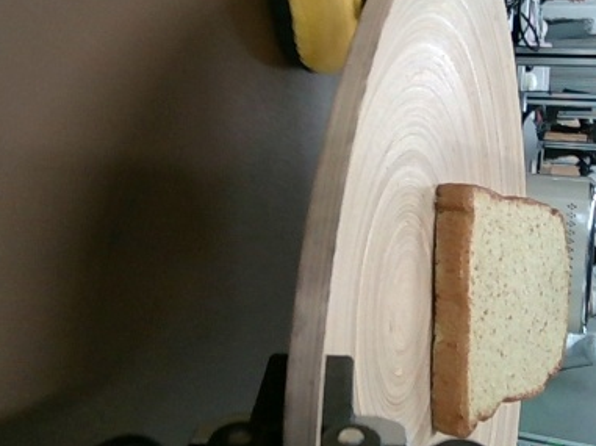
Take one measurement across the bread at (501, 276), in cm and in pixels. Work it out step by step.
Real span ≈ 9.9 cm
Edge pixels: (499, 403), (503, 197)
Apparent span = sqrt((503 - 499)^2 + (403 - 197)^2) = 206 px
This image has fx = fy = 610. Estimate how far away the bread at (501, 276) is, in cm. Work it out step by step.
Depth = focal length * real span / apparent span = 610 * 9.9 / 206 = 29.3 cm
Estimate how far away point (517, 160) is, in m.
0.356
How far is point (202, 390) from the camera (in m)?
0.210
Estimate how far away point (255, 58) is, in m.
0.233
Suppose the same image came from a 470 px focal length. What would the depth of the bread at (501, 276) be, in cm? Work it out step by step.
Depth = focal length * real span / apparent span = 470 * 9.9 / 206 = 22.6 cm
